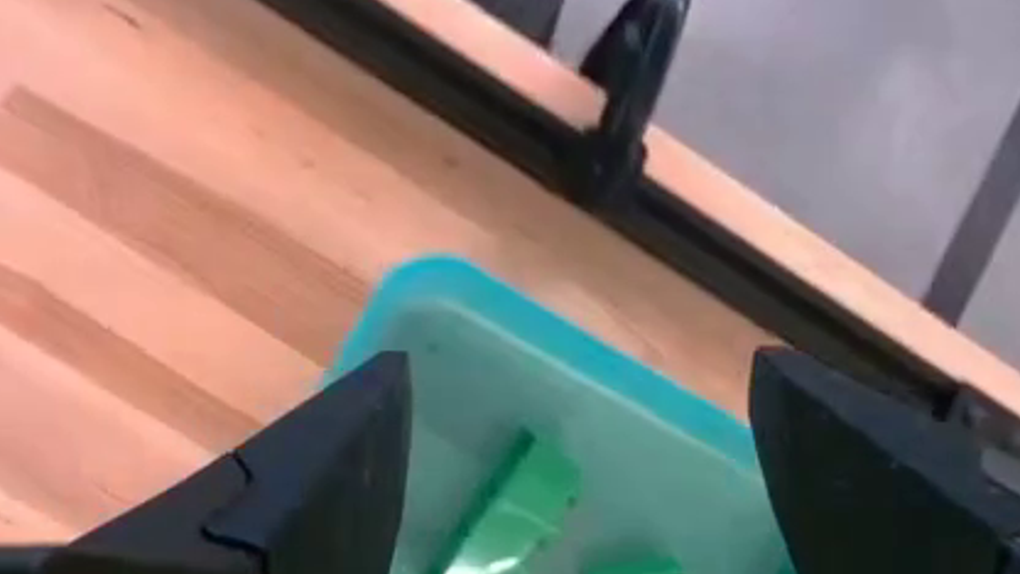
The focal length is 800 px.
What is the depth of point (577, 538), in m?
0.289
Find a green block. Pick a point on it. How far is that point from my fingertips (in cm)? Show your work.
Where the fingertips would meet: at (593, 380), depth ≈ 10.9 cm
Green block: at (513, 516), depth ≈ 28.0 cm
Ahead = object depth - fingertip depth = 28.0 - 10.9 = 17.1 cm
Right of the fingertips ≈ -1.1 cm
Down from the fingertips ≈ 7.7 cm
Distance = sqrt(ahead^2 + right^2 + down^2) = sqrt(17.1^2 + (-1.1)^2 + 7.7^2) = 18.8 cm
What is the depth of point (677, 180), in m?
0.296
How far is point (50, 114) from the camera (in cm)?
27.5
